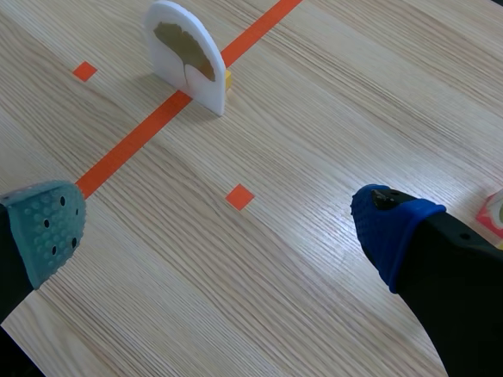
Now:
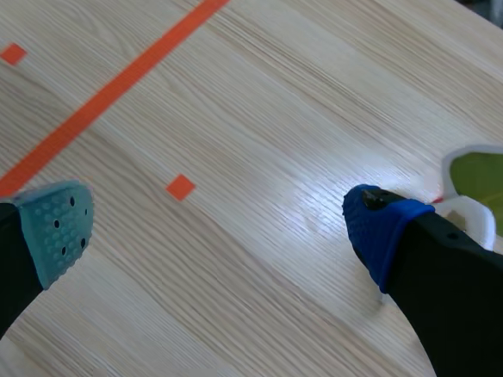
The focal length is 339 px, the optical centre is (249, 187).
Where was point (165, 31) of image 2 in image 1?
[223, 48]
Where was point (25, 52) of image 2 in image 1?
[95, 70]
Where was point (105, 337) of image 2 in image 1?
[168, 341]
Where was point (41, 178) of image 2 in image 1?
[108, 185]
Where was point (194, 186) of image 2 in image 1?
[252, 196]
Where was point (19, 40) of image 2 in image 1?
[90, 59]
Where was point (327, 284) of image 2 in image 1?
[387, 297]
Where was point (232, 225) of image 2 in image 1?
[290, 235]
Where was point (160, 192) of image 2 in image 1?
[220, 201]
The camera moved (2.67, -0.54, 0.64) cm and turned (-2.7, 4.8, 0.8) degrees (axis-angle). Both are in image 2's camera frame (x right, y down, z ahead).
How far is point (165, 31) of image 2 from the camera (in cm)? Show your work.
Same point in image 1: (223, 48)
Lens distortion: small
Corrected for the turn = (223, 48) rotated by (2.7, -4.8, -0.8) degrees = (191, 28)
Parallax in x = 191 - 165 = 26 px
Pixels from centre = 191 - 249 = -58 px
Depth = (focal length · move right - pixels from centre · move ahead) / parallax = (339 · 2.67 - (-58) · 0.64) / 26 = (905.13 - (-37.12)) / 26 = 942.25 / 26 = 36.2 cm
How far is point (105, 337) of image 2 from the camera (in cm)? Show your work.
Same point in image 1: (168, 341)
Lens distortion: small
Corrected for the turn = (168, 341) rotated by (2.7, -4.8, -0.8) degrees = (141, 327)
Parallax in x = 141 - 105 = 36 px
Pixels from centre = 141 - 249 = -108 px
Depth = (focal length · move right - pixels from centre · move ahead) / parallax = (339 · 2.67 - (-108) · 0.64) / 36 = (905.13 - (-69.12)) / 36 = 974.25 / 36 = 27.1 cm
